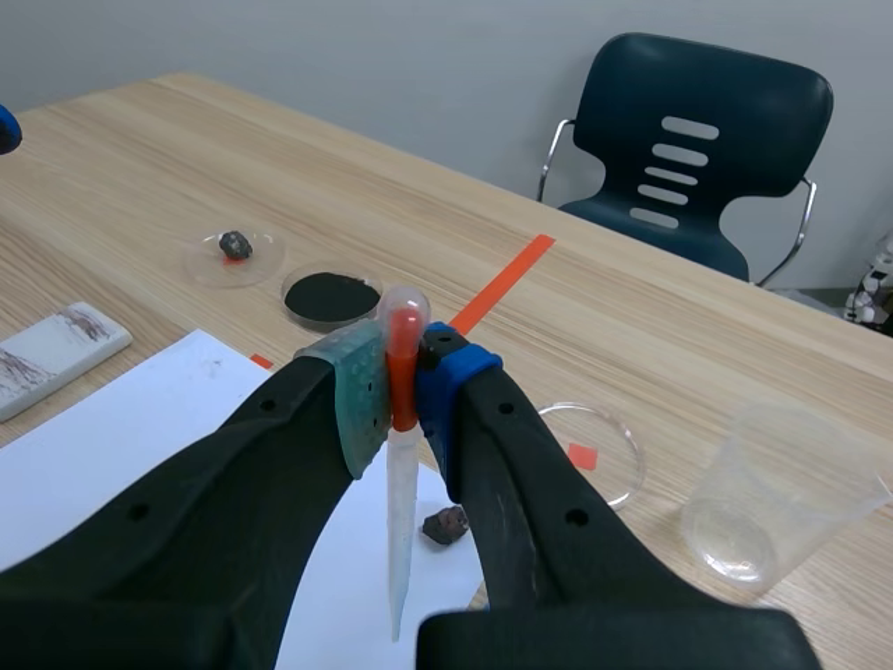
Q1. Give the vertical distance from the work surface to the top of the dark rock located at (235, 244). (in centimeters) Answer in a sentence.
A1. Its top is 2.5cm up.

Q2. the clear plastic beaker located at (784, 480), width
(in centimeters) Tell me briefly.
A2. Approximately 7.3cm.

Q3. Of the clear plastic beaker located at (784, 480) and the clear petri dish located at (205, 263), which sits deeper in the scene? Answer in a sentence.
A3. My answer is the clear petri dish.

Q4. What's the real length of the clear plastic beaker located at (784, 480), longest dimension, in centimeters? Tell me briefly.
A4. 11.2cm or so.

